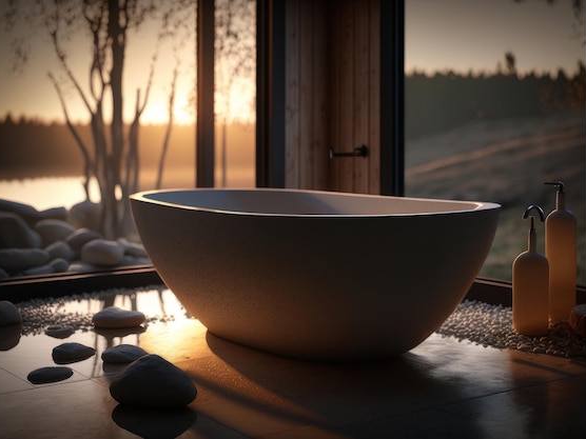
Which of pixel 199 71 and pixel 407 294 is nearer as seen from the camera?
pixel 407 294

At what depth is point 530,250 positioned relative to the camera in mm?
3109

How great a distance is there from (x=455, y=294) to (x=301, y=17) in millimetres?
2841

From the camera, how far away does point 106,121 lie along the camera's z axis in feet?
18.6

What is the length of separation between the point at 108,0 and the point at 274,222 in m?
3.55

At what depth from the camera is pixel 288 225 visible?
2.59 m

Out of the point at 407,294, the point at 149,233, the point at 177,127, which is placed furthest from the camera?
the point at 177,127

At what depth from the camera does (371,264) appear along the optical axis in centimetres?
253

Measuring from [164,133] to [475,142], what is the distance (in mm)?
3068

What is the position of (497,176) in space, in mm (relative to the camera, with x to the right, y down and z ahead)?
(1879, -396, 7475)

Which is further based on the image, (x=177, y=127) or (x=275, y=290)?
(x=177, y=127)

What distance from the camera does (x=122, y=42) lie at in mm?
5662

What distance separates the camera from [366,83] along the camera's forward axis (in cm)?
489

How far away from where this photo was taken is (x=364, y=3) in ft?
16.0

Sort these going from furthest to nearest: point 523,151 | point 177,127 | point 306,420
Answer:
point 523,151 → point 177,127 → point 306,420

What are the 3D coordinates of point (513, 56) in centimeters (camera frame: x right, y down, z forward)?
(187, -138, 689)

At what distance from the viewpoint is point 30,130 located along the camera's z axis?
516 cm

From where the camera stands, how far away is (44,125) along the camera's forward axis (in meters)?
5.28

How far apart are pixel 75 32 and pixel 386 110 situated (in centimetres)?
217

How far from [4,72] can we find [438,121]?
13.4 ft

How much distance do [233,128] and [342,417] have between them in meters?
3.55

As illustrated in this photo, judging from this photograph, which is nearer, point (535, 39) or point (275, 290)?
point (275, 290)

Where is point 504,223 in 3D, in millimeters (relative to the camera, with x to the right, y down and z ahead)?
(1932, 39, 7455)
